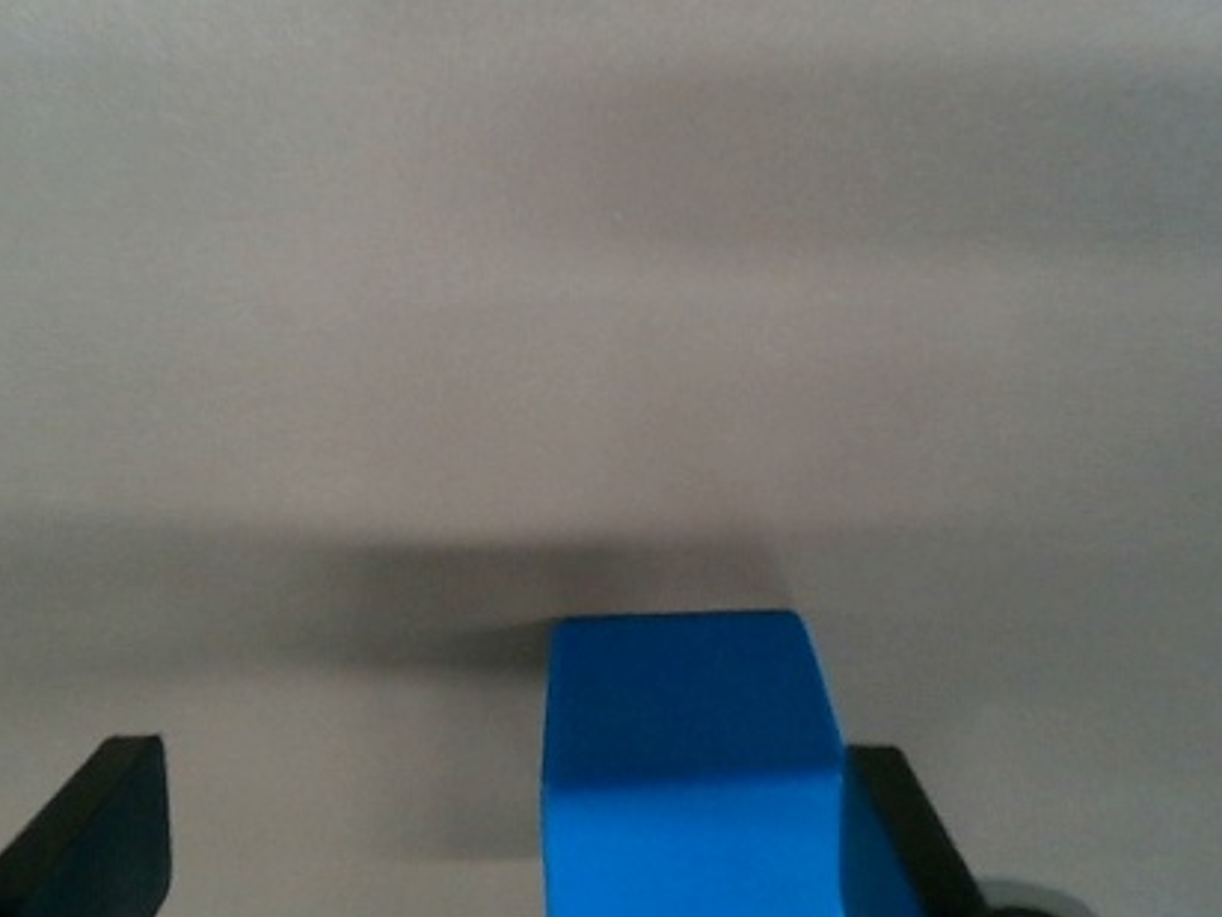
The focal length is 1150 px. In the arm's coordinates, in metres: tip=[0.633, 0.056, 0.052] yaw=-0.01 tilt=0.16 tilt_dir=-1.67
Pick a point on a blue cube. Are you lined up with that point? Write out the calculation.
Blue cube: at (689, 814)
Going straight down, the gripper lands at: (536, 589)
Error right in the image ≈ 0.026 m
Error up in the image ≈ -0.013 m
Image right, in the arm's axes = (cos(yaw), sin(yaw)) = (cos(-0.01), sin(-0.01)) = (1.000, -0.010)
Image up, in the arm's axes = (-sin(yaw), cos(yaw)) = (0.010, 1.000)
Move = error right · image right + error up · image up = 0.026 · (1.000, -0.010) + (-0.013) · (0.010, 1.000) = (0.026, -0.013) m
Goal = tip + move = (0.633, 0.056) + (0.026, -0.013) = (0.659, 0.043) m
Length of the move = √(0.026² + (-0.013)²) = 0.029 m
Lined up (within 0.02 m)? 0.029 ≥ 0.02, so no
